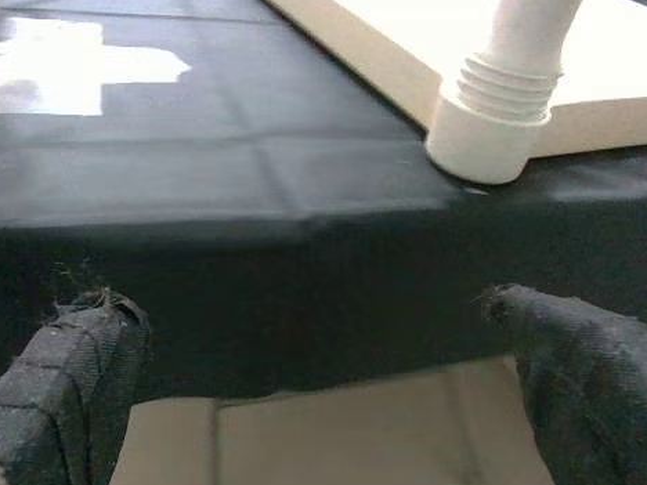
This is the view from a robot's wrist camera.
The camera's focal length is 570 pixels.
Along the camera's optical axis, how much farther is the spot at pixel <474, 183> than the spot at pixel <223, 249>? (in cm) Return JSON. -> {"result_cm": 6.0}
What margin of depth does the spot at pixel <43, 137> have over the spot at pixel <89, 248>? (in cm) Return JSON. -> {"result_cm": 5.1}
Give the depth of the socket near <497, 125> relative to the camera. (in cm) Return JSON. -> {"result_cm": 27.1}
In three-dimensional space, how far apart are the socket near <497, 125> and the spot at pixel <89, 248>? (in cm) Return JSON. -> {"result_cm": 19.1}
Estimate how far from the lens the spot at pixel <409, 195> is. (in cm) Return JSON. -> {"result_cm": 27.3}
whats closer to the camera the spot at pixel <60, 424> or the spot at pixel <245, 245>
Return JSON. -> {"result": "spot at pixel <60, 424>"}
